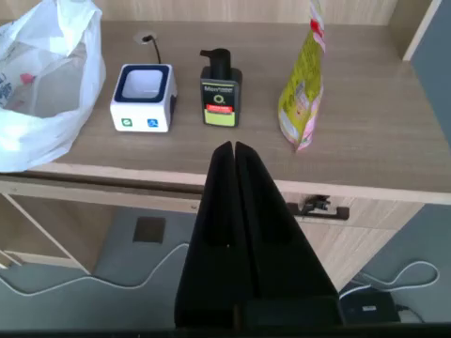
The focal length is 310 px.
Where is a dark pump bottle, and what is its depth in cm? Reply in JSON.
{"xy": [221, 79], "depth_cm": 46.8}
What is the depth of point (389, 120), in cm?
53.6
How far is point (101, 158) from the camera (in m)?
0.504
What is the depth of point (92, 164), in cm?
49.5
